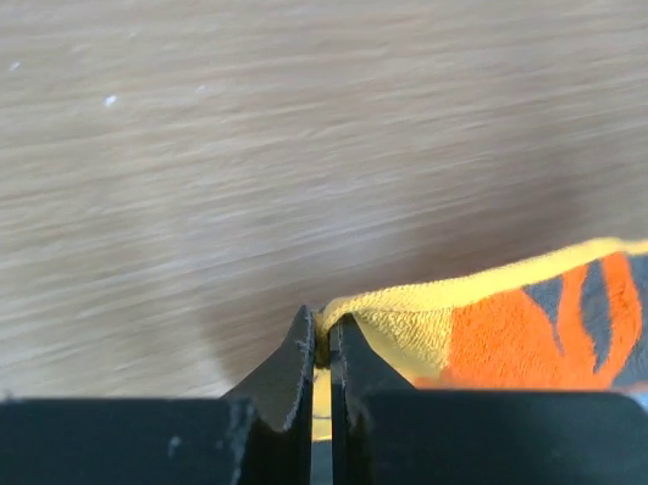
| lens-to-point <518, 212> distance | 45.5 centimetres |
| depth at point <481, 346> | 18.8 centimetres |
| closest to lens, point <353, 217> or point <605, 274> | Point <605, 274> |
